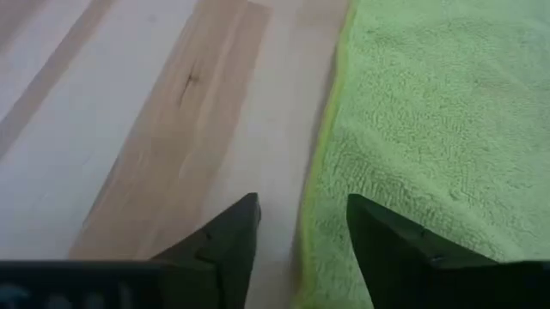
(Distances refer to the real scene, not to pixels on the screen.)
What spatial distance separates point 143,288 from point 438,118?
0.501ft

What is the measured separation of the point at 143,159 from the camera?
0.352 feet

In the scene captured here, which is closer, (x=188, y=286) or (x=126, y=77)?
(x=188, y=286)

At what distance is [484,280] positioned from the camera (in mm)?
46

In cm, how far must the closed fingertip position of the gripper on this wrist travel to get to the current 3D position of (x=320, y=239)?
1.6

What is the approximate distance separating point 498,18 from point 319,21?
130 millimetres

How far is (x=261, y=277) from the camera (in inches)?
3.97

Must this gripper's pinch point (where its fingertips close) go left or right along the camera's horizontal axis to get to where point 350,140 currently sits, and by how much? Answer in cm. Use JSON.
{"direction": "right", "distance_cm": 2.4}

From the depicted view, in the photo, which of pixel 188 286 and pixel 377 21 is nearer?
pixel 188 286

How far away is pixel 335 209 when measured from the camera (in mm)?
115

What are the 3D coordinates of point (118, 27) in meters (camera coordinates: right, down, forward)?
(-0.071, -0.058, 0.125)

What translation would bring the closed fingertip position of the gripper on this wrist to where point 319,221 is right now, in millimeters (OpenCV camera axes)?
(7, 8, 3)

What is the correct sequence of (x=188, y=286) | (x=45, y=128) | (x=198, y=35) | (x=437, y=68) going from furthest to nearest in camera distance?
(x=437, y=68) → (x=198, y=35) → (x=45, y=128) → (x=188, y=286)

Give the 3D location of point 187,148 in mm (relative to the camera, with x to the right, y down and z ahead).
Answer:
(-35, -3, 112)

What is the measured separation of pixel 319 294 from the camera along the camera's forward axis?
0.336 ft

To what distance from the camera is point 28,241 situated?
0.091 meters

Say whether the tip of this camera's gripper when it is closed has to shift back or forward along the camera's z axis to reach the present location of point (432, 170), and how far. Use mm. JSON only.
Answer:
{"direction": "forward", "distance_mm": 23}

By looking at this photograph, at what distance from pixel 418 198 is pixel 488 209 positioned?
0.038m

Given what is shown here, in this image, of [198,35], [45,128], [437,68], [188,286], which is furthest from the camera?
[437,68]

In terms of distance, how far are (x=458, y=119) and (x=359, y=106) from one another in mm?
57

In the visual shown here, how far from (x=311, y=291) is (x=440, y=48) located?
0.503 ft

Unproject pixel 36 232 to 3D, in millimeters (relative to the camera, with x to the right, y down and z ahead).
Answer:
(-80, 25, 92)

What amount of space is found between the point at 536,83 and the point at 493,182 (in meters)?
0.083

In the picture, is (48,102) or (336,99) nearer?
(48,102)

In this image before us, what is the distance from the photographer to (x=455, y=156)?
0.452 feet

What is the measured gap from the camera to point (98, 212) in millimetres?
98

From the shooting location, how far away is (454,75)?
157 millimetres
